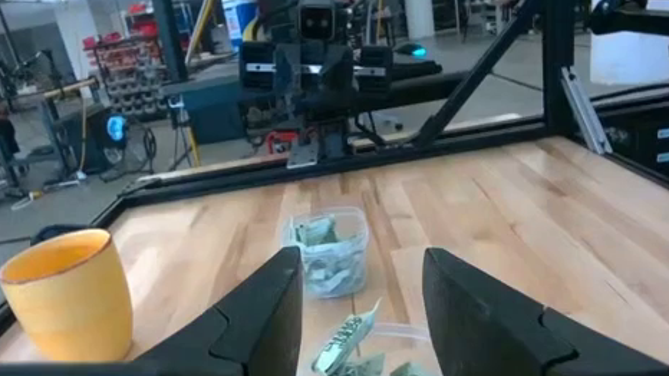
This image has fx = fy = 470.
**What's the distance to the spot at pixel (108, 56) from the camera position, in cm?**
It's 312.6 centimeters away.

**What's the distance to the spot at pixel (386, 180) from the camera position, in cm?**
It's 50.8 centimeters away.

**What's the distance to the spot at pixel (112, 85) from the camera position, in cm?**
It's 317.9 centimeters away.

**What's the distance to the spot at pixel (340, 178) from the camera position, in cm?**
It's 53.4 centimeters away.

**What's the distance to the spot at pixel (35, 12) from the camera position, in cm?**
It's 320.7 centimeters away.

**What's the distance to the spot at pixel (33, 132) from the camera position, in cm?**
It's 353.8 centimeters away.

